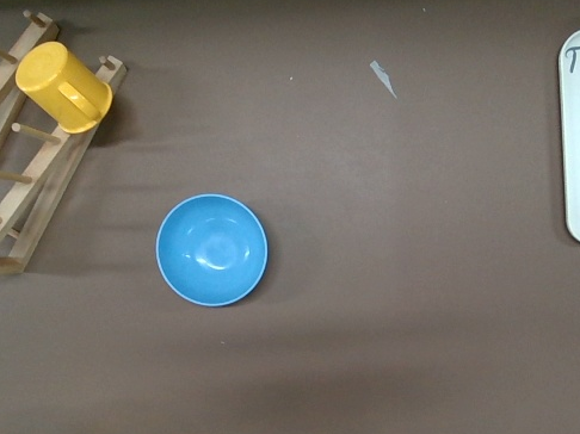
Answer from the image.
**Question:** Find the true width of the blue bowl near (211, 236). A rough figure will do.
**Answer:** ~0.14 m

